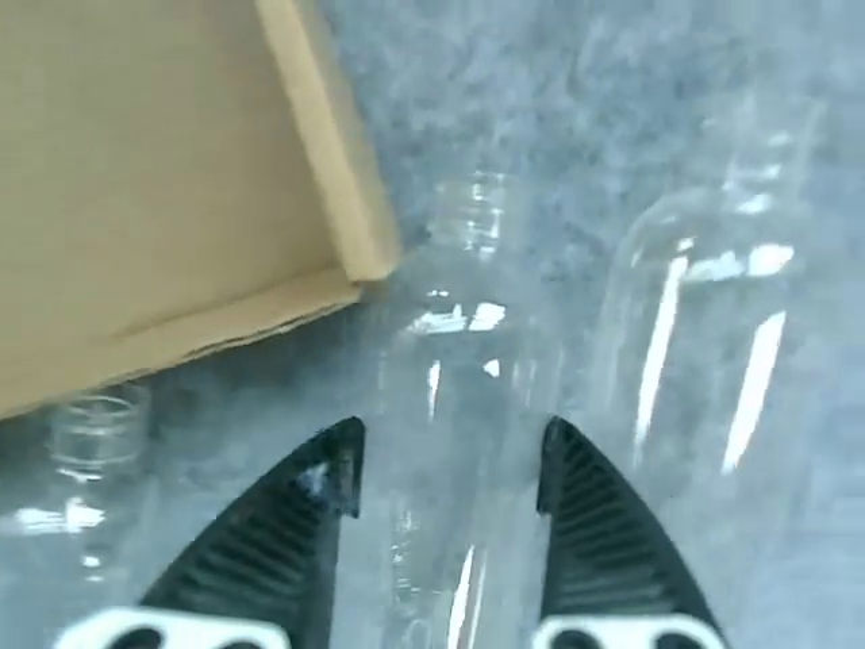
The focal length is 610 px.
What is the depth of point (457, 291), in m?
0.142
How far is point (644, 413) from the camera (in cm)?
14.8
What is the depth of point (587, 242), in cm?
13.8
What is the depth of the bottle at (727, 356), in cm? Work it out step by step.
Physical span ≈ 5.2 cm
Edge pixels: (597, 342), (819, 366)
Span in the image = √((819 - 597)² + (366 - 342)²) = 223 px
Depth = focal length × physical span / span in the image = 610 × 5.2 / 223 = 14.2 cm
